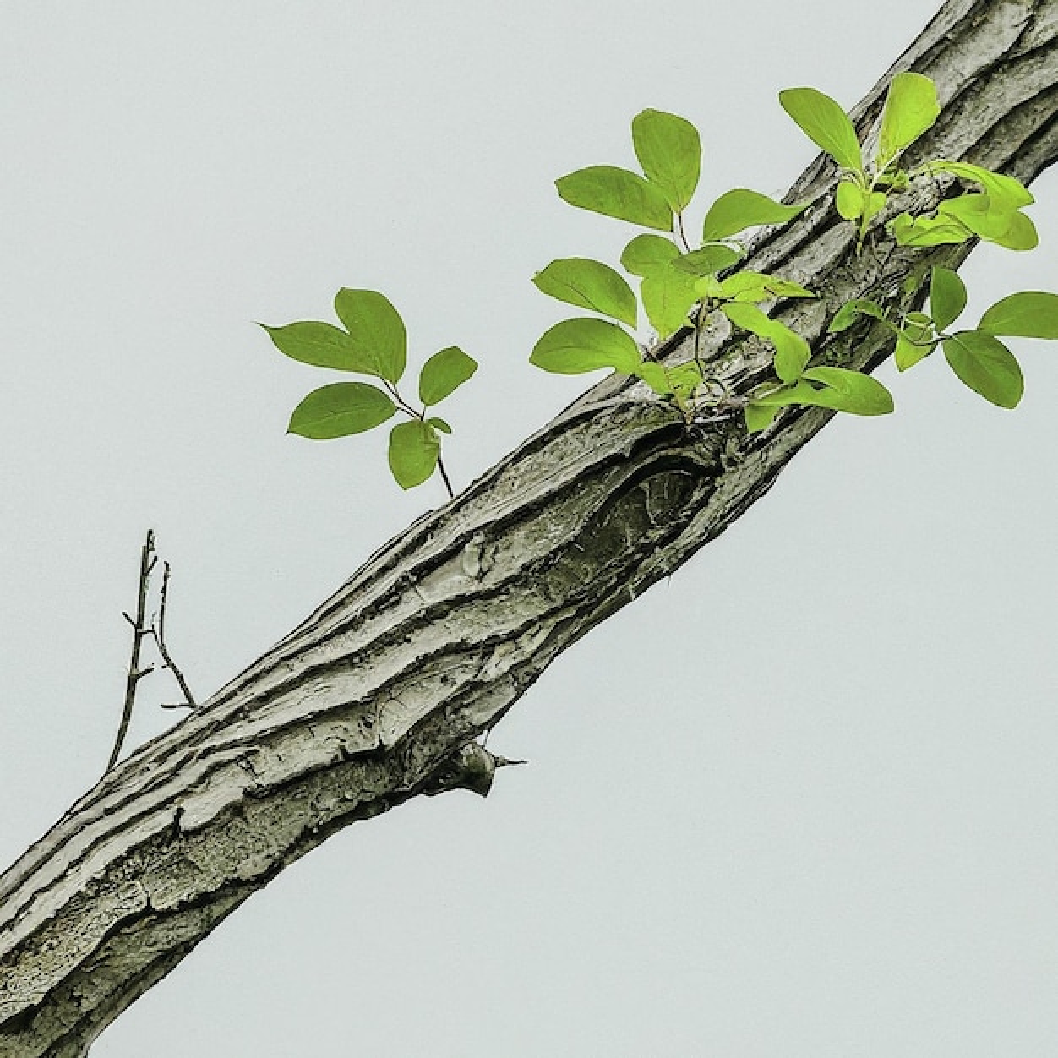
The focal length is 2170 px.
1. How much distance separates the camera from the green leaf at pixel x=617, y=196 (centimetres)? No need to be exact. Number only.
79
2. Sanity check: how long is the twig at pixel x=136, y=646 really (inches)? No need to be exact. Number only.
4
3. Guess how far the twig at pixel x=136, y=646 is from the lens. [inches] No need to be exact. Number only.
37
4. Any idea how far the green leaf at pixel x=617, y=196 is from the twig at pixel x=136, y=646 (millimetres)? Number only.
303
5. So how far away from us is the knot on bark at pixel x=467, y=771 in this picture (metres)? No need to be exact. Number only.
0.87
